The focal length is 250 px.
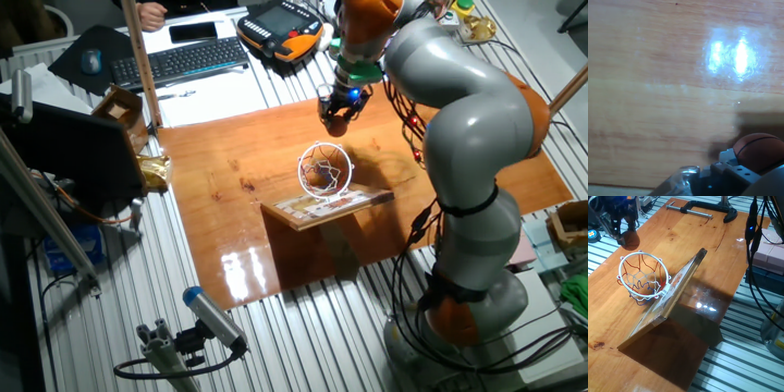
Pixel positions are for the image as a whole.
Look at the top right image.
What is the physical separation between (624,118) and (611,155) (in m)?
0.065

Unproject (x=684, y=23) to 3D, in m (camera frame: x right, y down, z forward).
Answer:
(-0.003, -0.112, 0.378)

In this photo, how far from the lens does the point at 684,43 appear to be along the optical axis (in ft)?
1.247

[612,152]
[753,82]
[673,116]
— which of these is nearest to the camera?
[753,82]

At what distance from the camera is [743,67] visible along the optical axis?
1.189ft

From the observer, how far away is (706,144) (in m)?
0.381

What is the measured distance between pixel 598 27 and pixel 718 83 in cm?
20.7

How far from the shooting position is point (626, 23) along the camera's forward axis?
0.397 metres

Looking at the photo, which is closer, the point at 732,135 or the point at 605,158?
the point at 732,135

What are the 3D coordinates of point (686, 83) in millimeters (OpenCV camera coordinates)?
(1, -22, 383)

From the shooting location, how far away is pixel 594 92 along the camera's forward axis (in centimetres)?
41.6

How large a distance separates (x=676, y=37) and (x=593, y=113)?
0.180 metres

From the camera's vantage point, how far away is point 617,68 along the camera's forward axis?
405 millimetres

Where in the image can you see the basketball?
(761, 153)

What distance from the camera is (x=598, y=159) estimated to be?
0.421m

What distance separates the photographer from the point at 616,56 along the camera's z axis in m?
0.404

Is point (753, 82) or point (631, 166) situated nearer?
point (753, 82)

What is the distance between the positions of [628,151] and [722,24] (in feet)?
0.807
